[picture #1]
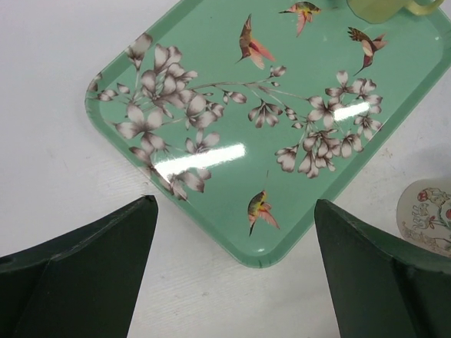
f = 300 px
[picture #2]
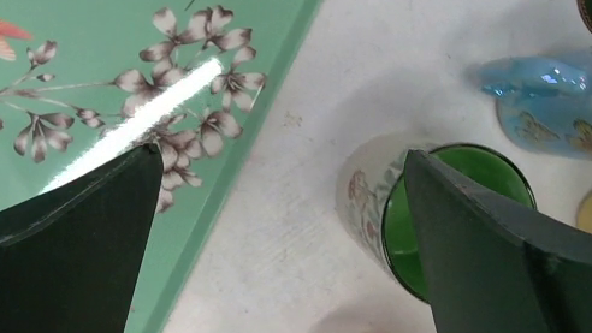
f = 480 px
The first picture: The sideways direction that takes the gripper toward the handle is right.
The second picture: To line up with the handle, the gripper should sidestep right.
